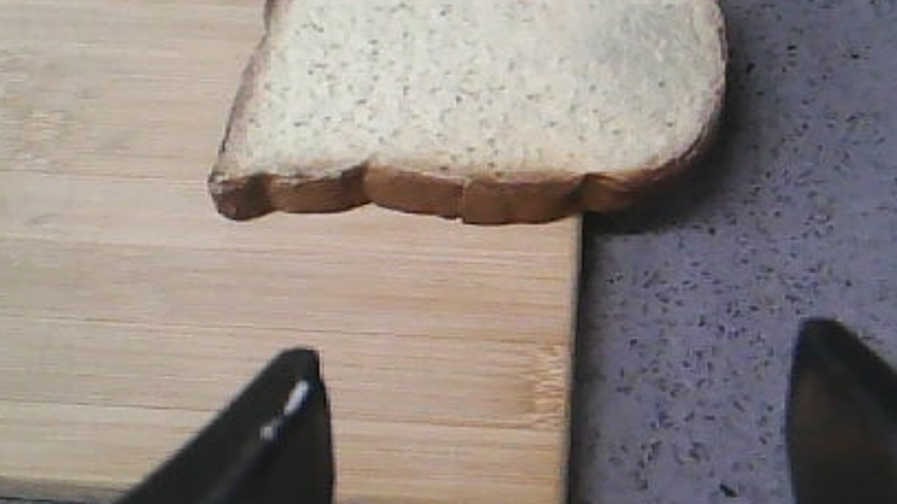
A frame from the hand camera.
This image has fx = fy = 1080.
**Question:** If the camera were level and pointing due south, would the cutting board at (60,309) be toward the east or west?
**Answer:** East

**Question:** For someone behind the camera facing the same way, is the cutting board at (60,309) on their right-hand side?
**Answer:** No

